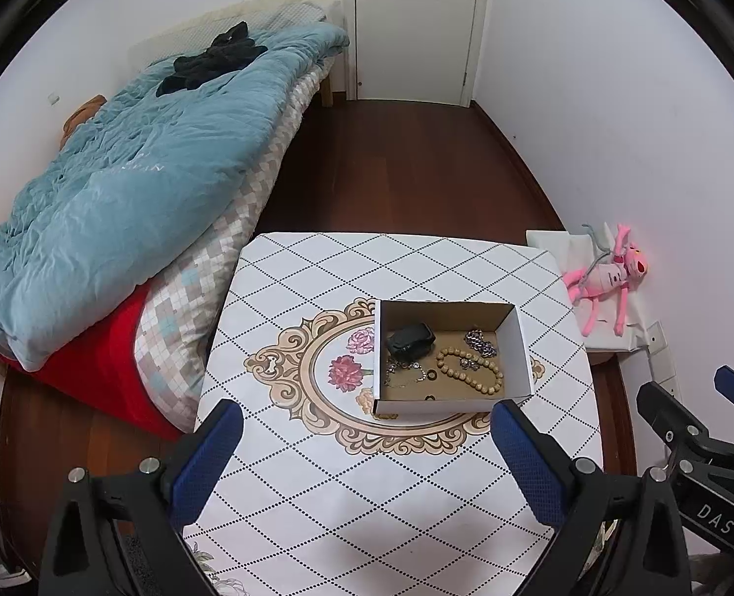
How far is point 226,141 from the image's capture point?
1.516 ft

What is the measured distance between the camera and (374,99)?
1.849m

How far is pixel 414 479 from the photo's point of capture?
0.954 feet

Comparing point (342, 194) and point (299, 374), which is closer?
point (299, 374)

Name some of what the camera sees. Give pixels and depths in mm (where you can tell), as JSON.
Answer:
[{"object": "thin chain", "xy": [404, 373]}, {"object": "open cardboard box", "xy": [516, 346], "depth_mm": 324}, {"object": "pink plush toy", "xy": [604, 279], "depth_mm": 671}, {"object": "blue duvet", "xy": [126, 186], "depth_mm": 337}, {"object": "silver chain", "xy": [481, 343]}, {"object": "patterned table", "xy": [343, 496], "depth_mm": 280}]

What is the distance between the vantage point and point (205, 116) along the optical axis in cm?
47.3

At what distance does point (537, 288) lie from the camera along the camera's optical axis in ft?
1.431

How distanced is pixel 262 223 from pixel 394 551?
3.720ft

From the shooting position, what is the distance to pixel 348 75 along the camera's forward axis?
1664mm

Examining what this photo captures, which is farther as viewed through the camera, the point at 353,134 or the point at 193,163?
the point at 353,134

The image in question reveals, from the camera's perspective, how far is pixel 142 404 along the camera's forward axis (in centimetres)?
35.4

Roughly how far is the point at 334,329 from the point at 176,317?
0.236 metres

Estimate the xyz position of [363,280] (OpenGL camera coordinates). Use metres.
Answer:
(-0.006, 0.026, -0.437)

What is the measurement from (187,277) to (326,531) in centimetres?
40.4

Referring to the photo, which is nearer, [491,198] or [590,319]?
[590,319]

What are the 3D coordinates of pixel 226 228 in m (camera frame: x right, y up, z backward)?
(-0.254, 0.129, -0.497)

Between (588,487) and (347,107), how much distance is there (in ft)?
7.226

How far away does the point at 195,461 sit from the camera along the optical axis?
0.067 metres
